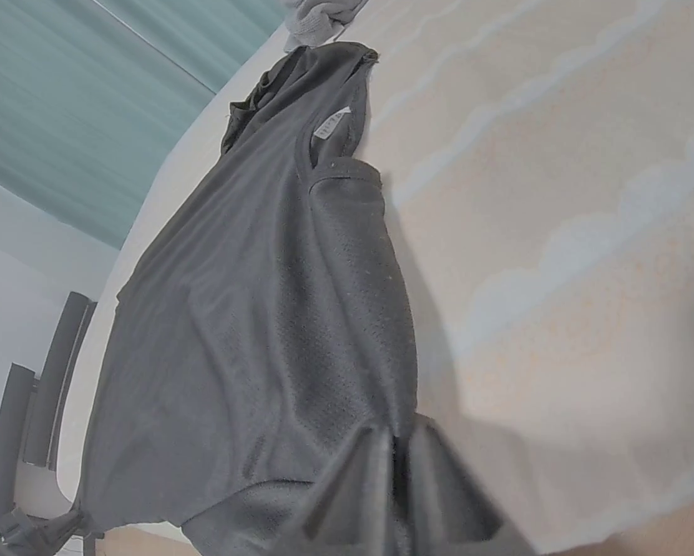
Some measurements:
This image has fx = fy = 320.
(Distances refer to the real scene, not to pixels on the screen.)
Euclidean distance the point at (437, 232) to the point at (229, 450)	0.14 m
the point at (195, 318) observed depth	0.23 m
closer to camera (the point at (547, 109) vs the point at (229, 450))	The point at (547, 109)
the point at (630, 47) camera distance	0.08 m
